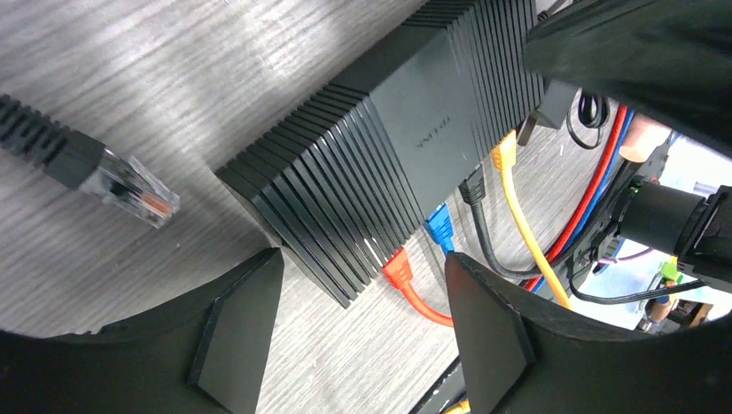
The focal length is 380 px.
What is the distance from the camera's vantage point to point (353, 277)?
5.72 inches

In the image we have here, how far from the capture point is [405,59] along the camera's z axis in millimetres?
127

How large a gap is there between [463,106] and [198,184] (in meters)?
0.102

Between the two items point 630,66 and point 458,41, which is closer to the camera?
point 630,66

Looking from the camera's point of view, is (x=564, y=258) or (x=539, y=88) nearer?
(x=539, y=88)

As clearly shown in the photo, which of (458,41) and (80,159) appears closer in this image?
(80,159)

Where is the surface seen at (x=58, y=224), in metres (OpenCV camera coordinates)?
(-0.084, 0.005, 0.105)

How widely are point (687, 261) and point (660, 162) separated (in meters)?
0.144

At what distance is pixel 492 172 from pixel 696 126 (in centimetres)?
12.3

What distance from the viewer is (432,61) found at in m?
0.133

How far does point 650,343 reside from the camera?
0.140 feet

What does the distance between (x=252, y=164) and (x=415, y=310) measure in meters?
0.153

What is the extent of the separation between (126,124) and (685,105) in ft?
0.535

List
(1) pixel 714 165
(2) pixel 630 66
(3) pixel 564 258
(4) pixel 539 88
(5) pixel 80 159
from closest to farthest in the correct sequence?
(5) pixel 80 159 < (2) pixel 630 66 < (4) pixel 539 88 < (3) pixel 564 258 < (1) pixel 714 165

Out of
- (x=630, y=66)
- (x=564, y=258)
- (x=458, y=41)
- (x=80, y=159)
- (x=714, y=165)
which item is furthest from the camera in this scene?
(x=714, y=165)

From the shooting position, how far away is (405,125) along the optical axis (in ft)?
0.445

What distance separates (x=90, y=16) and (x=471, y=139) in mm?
133

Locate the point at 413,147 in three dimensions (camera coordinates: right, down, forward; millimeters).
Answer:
(18, -22, 142)

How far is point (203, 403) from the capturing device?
78mm

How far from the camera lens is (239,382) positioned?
0.326 ft

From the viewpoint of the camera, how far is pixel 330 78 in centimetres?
14.1

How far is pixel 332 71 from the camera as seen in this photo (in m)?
0.140

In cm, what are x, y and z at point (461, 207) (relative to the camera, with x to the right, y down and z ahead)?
(5.6, 0.0, 22.5)
